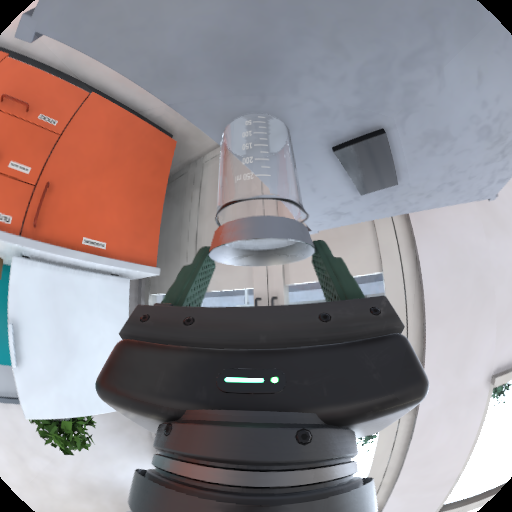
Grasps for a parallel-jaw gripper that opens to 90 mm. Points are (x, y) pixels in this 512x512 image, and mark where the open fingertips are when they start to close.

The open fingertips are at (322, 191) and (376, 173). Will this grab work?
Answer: No

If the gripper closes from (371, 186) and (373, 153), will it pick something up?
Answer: No

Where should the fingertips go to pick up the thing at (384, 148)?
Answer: [[341, 176], [400, 157]]

